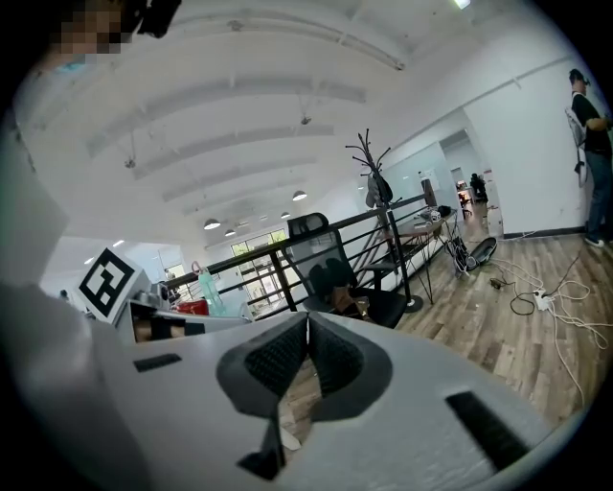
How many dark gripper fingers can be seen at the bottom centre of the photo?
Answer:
Two fingers
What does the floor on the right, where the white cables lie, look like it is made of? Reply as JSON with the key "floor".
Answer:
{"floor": "wood planks"}
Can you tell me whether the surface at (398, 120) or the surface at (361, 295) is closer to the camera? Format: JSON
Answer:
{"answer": "surface at (361, 295)"}
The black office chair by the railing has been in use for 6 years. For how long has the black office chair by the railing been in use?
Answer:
The black office chair has been in use for 6 years.
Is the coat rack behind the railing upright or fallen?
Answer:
Upright
